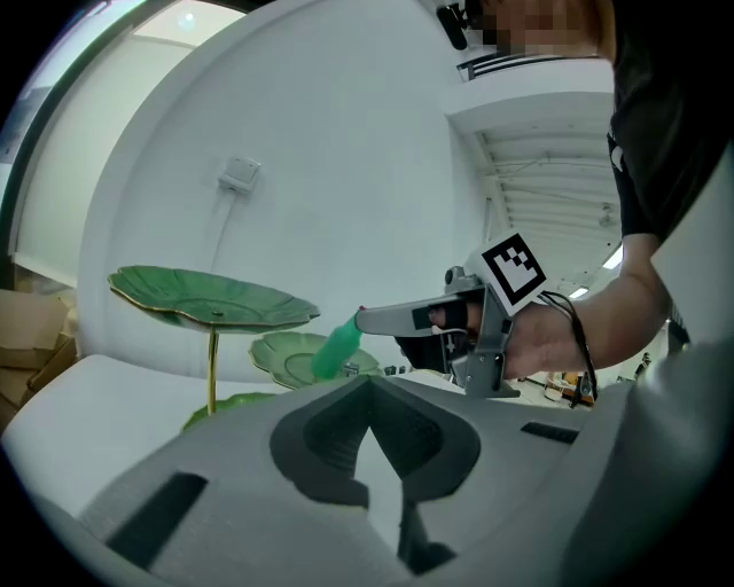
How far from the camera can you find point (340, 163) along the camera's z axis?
0.507m

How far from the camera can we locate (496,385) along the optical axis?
0.465 feet

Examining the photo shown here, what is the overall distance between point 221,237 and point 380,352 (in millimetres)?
778

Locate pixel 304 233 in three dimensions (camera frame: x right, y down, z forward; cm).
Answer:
(-18.6, -17.3, 49.1)

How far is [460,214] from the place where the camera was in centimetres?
114.8

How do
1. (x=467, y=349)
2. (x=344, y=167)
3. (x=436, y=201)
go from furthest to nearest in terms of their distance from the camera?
(x=436, y=201) → (x=344, y=167) → (x=467, y=349)

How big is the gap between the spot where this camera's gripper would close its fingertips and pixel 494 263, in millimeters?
128

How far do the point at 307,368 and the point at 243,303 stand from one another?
145 millimetres

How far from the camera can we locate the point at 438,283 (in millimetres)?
1083

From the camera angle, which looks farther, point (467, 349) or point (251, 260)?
point (251, 260)

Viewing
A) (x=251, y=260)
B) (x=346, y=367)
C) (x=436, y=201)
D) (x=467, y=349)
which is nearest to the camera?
(x=467, y=349)

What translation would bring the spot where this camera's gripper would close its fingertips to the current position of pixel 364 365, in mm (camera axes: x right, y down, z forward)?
(-12, 76, 177)

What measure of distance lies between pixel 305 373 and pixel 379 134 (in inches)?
33.46

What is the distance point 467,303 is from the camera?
5.60 inches

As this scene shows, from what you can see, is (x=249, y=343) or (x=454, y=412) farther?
(x=249, y=343)

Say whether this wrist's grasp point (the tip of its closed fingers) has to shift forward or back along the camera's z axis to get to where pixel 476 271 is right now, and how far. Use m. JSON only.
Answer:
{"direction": "forward", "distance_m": 0.036}

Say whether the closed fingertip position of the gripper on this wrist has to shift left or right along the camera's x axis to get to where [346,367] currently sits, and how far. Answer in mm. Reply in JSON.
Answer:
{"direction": "left", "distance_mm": 39}

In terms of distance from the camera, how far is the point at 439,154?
859mm

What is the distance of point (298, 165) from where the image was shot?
0.429 meters

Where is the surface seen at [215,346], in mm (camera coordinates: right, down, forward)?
(-133, 49, 120)

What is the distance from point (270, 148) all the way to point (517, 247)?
0.591 m

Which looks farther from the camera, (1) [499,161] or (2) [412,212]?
(1) [499,161]

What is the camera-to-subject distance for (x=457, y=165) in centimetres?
101.6

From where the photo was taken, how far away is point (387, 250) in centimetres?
72.2

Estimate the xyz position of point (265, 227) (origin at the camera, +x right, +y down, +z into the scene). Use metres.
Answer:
(-0.274, -0.172, 0.418)

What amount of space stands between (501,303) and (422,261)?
83.0cm

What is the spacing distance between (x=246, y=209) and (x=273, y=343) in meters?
0.358
